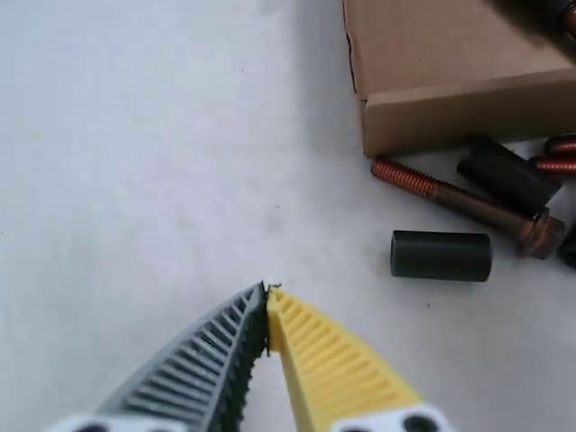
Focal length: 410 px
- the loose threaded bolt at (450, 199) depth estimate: 16.5 centimeters
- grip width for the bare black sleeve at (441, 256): 1.8 centimeters
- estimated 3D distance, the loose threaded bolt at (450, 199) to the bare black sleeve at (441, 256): 2.7 centimeters
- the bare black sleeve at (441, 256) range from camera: 15.1 centimeters
